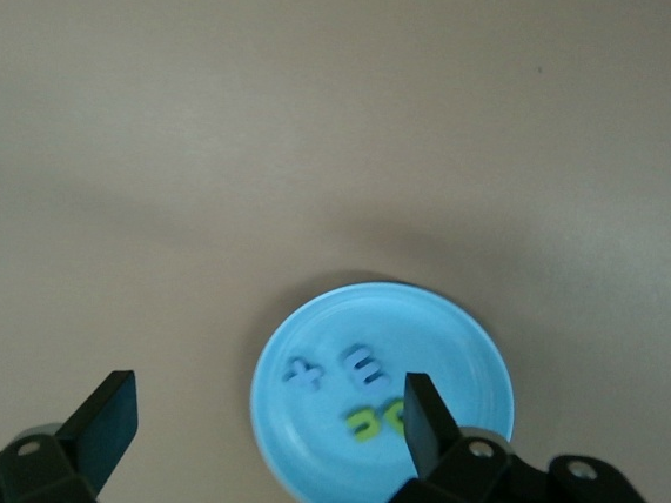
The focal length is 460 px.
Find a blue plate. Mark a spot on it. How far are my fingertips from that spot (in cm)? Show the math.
Where the fingertips would meet: pixel (270, 398), depth ≈ 16.4 cm
Blue plate: pixel (333, 367), depth ≈ 37.2 cm
Forward = object depth − fingertip depth = 37.2 − 16.4 = 20.8 cm
Right of the fingertips ≈ 3.8 cm
Down from the fingertips ≈ 5.3 cm
Distance = √(forward² + right² + down²) = √(20.8² + 3.8² + 5.3²) = 21.8 cm
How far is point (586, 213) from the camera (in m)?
0.347
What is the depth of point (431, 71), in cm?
35.1
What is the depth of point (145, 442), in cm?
40.4
